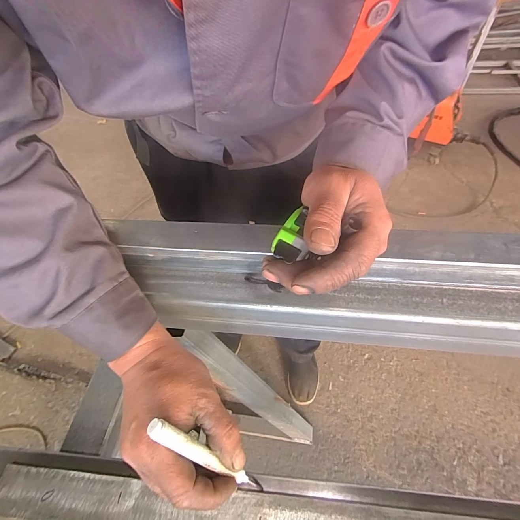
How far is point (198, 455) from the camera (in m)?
0.213
